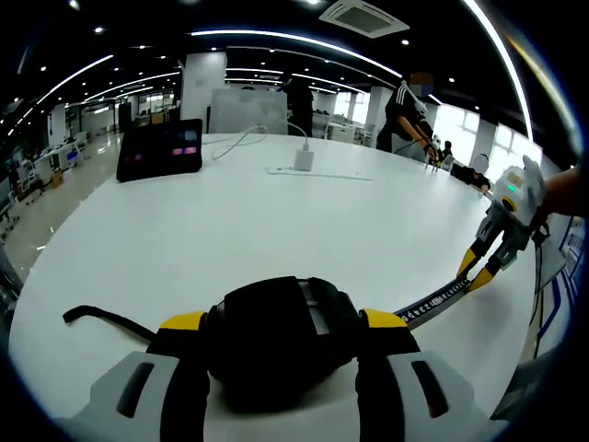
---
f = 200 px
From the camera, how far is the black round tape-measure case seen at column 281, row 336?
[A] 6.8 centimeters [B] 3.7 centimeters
[A]
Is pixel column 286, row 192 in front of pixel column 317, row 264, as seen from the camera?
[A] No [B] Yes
[A]
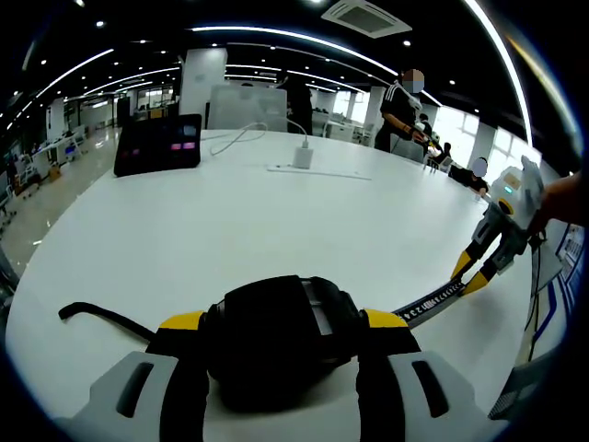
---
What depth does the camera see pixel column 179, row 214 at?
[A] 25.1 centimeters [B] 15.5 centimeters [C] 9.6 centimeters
[A]
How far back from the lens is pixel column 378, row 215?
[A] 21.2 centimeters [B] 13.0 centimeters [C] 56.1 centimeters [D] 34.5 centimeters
[D]
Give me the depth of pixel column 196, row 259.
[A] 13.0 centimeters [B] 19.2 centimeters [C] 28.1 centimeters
[B]
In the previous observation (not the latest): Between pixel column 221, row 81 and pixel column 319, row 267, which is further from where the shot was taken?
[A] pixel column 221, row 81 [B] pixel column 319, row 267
[A]
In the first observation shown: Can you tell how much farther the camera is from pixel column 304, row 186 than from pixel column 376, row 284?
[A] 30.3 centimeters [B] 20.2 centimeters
[B]
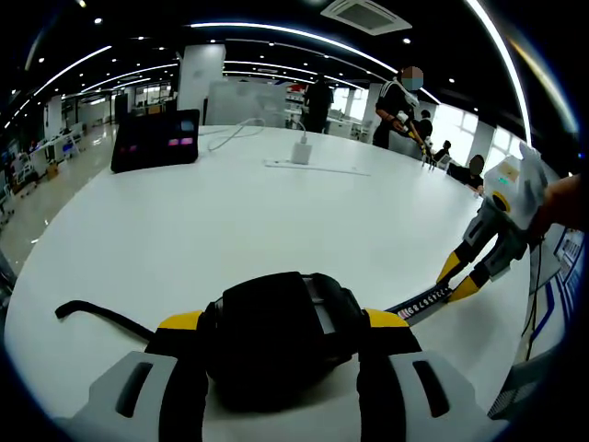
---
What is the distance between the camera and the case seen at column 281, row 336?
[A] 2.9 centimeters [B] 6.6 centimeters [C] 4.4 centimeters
[B]
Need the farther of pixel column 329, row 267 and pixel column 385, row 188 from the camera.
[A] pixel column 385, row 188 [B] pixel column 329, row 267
[A]
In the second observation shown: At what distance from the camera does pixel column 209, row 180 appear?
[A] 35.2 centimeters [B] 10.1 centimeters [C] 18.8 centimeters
[A]
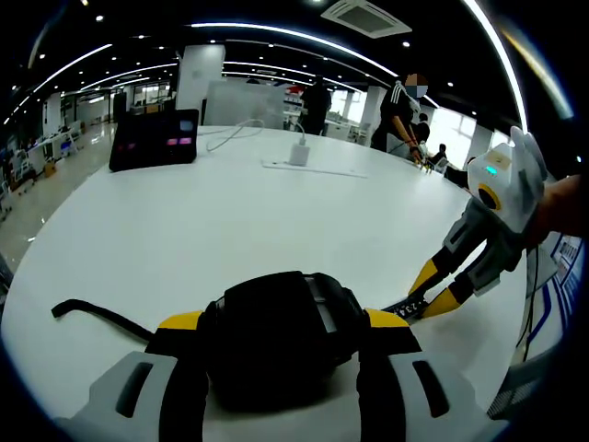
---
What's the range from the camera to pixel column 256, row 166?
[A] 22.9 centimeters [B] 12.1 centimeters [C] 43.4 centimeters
[C]
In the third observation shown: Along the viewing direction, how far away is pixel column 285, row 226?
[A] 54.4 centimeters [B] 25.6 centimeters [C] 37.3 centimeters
[B]
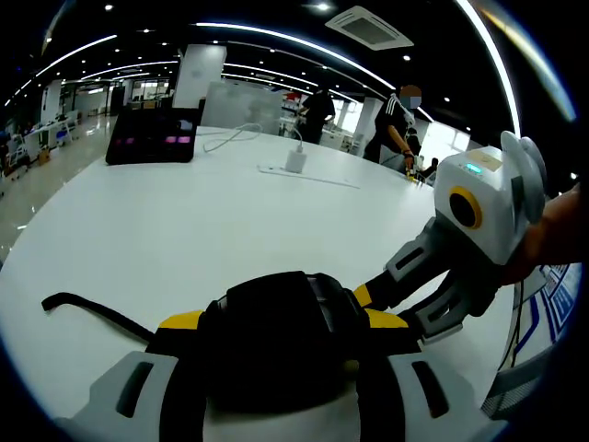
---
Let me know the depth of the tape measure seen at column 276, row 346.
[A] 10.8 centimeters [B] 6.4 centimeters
[B]
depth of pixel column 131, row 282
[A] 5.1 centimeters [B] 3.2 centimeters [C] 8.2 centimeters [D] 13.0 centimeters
[D]
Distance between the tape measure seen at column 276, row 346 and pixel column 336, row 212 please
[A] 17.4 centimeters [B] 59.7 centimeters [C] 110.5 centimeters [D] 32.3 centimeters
[D]
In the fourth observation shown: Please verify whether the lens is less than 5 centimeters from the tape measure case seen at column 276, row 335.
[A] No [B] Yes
[A]
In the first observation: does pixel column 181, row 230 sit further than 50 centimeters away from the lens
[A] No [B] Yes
[A]
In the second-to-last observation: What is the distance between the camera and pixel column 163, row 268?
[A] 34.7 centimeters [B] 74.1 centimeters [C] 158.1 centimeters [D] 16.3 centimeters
[D]
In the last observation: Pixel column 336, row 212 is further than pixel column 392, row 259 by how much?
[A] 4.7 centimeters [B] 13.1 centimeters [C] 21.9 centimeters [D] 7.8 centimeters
[C]
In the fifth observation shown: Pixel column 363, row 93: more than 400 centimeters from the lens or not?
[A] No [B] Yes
[B]
